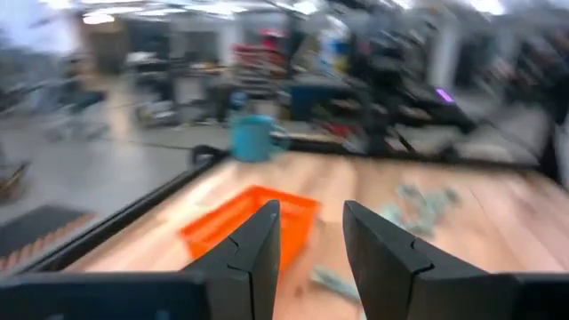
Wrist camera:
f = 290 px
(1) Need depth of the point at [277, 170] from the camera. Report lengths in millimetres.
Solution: 497 mm
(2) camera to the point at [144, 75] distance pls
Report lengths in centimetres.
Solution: 315.8 cm
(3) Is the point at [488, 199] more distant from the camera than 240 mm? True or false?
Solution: True
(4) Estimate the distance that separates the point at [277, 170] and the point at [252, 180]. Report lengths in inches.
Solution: 2.1 in
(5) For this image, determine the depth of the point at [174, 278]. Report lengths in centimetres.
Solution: 3.5 cm
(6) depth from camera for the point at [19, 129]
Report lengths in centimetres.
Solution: 294.1 cm
